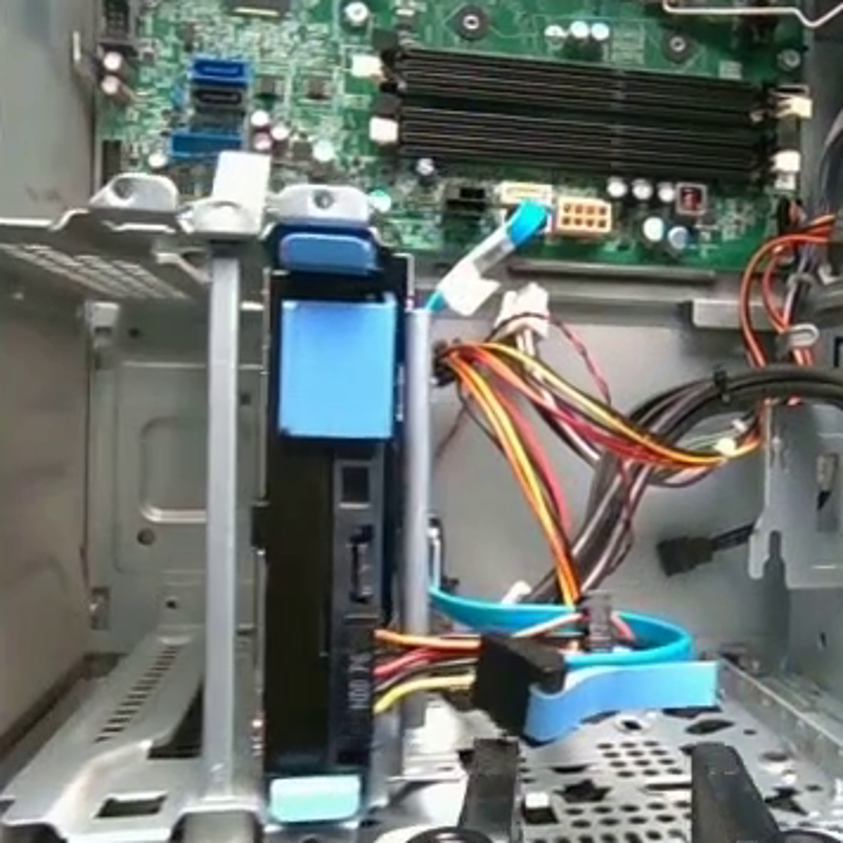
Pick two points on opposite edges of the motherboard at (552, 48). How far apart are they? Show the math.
Real size ~ 24.1 cm
Edges: (102, 19), (800, 64)
Size in pixels = sqrt((800 - 102)**2 + (64 - 19)**2) = 699 px
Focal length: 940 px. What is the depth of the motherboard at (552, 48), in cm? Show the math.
Depth = focal length * real size / size in pixels = 940 * 24.1 / 699 = 32.4 cm
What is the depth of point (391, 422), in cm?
18.4
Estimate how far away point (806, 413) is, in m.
0.31
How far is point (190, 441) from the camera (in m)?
0.32
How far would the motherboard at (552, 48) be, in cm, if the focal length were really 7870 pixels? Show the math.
Depth = focal length * real size / size in pixels = 7870 * 24.1 / 699 = 271.3 cm
